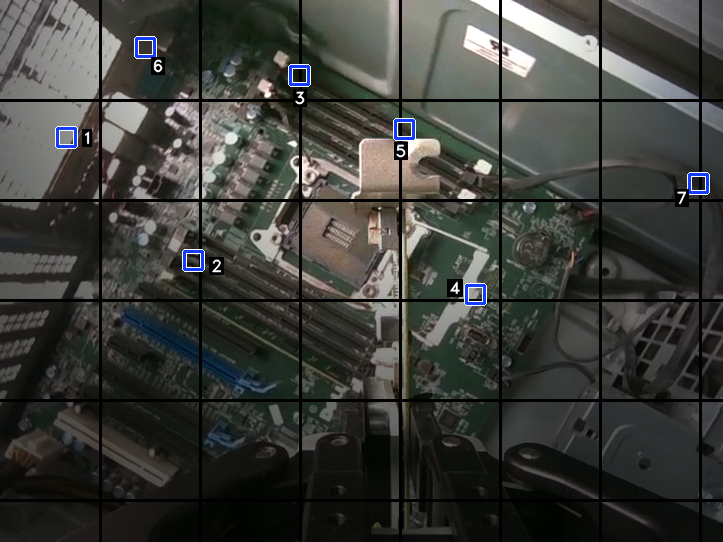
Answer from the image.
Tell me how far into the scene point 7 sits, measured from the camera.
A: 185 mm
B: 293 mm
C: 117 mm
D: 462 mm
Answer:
A: 185 mm
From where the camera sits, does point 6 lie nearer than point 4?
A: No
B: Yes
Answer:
A: No
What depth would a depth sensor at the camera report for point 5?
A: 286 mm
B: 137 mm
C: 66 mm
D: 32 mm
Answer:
A: 286 mm
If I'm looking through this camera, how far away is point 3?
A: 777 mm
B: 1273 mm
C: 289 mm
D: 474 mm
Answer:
C: 289 mm
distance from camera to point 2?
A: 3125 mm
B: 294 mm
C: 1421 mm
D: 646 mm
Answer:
B: 294 mm
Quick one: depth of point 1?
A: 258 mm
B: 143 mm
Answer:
A: 258 mm
